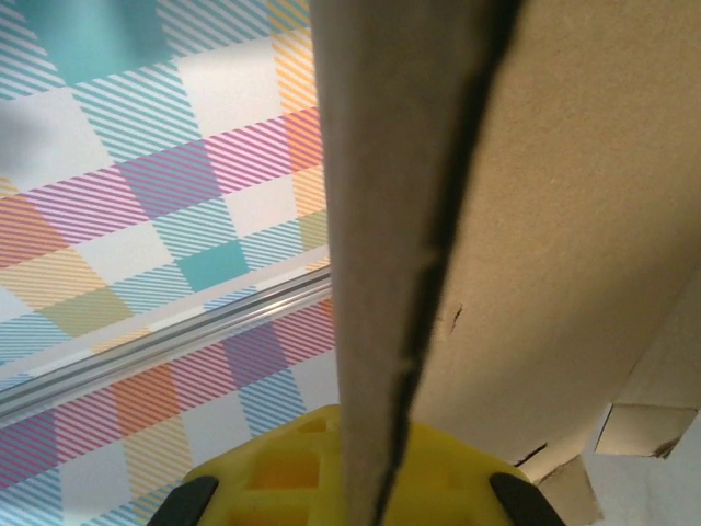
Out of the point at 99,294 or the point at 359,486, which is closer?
the point at 359,486

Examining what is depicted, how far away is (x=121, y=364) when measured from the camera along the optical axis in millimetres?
663

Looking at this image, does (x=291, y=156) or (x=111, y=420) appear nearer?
(x=291, y=156)

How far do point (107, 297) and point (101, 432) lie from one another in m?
0.22

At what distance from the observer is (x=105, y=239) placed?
0.49m

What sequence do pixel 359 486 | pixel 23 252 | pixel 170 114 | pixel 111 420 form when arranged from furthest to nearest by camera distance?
pixel 111 420, pixel 23 252, pixel 170 114, pixel 359 486

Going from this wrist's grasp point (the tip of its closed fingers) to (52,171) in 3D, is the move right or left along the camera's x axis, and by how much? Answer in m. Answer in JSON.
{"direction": "left", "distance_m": 0.275}

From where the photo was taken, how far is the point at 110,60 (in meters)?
0.34

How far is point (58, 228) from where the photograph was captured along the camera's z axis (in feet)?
1.48

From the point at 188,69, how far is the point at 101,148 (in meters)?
0.11

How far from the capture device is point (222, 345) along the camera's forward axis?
27.51 inches

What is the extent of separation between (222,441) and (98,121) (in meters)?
0.46

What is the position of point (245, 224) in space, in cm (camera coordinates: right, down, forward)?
(-13.2, -5.4, 57.1)

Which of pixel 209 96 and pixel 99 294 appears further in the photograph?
pixel 99 294

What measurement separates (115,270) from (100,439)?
0.894ft

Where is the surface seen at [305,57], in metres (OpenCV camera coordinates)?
(-0.039, -0.200, 0.415)

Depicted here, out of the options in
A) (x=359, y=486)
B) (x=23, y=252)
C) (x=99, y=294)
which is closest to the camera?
(x=359, y=486)

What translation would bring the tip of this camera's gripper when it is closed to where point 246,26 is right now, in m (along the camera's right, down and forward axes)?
(-0.087, -0.241, 0.277)

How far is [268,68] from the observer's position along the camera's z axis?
409mm

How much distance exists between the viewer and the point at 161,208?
0.49 meters

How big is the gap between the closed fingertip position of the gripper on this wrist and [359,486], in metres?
0.03

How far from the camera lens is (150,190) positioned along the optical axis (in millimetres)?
463

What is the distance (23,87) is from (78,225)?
161 millimetres

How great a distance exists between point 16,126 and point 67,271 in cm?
20.0

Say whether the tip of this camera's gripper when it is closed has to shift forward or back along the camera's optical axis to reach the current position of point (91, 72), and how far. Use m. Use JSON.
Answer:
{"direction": "forward", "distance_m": 0.253}

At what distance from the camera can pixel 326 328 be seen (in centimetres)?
71.6

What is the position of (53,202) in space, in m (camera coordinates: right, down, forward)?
(-0.290, -0.062, 0.423)
